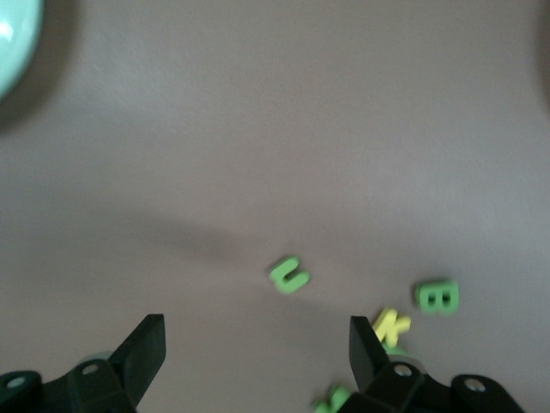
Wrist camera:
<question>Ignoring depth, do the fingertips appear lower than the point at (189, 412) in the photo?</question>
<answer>No.</answer>
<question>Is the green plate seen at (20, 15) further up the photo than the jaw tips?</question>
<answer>Yes.</answer>
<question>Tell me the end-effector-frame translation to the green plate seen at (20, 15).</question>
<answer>Estimate: 15.9 centimetres to the left, 18.5 centimetres up and 7.1 centimetres forward.</answer>
